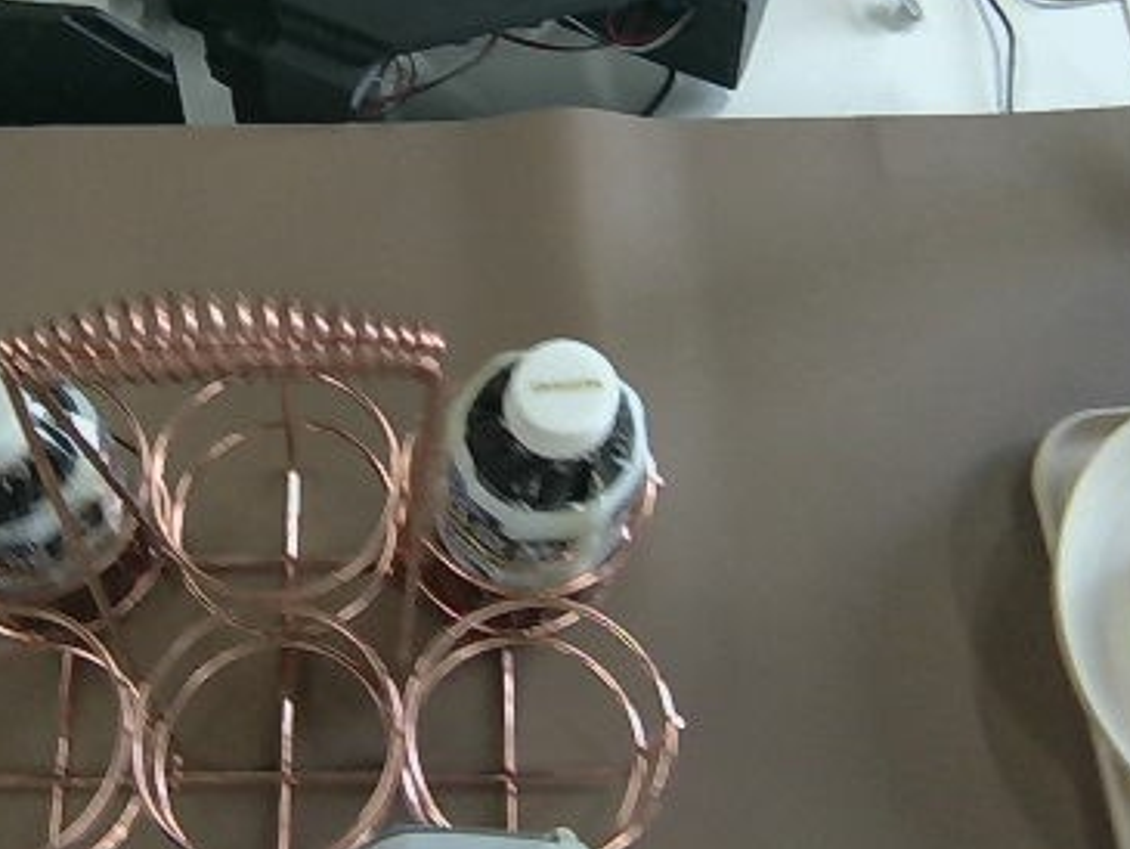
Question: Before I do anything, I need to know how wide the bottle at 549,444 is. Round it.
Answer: 6 cm

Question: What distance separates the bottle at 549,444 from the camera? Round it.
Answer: The bottle at 549,444 sits about 41 cm away.

